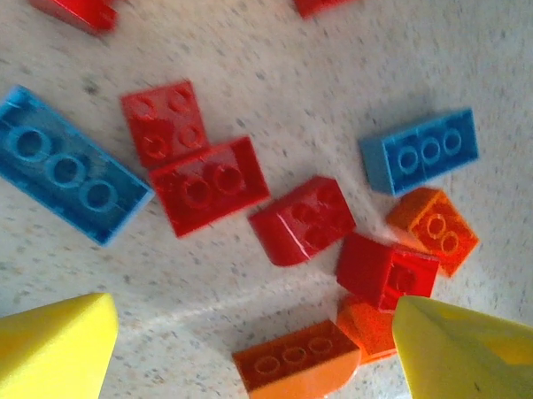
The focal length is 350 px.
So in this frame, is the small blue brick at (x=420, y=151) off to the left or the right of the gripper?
right
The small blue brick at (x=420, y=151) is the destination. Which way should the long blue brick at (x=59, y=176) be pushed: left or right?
right
